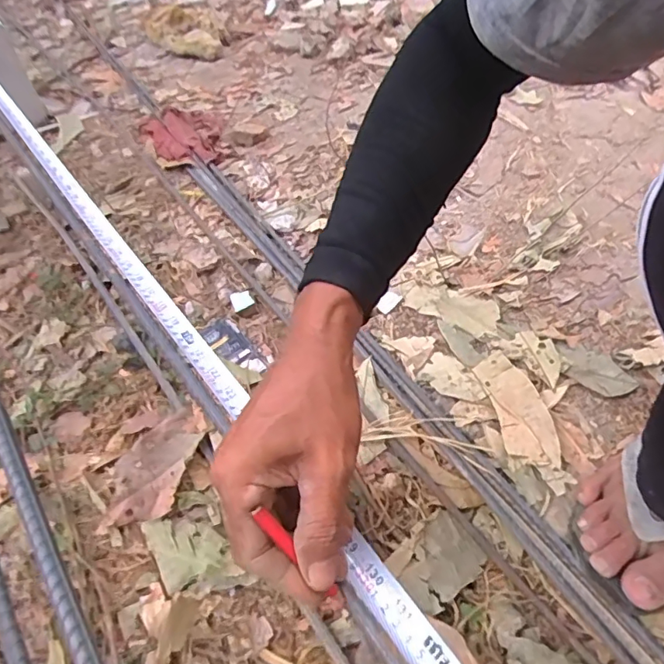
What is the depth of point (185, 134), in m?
0.96
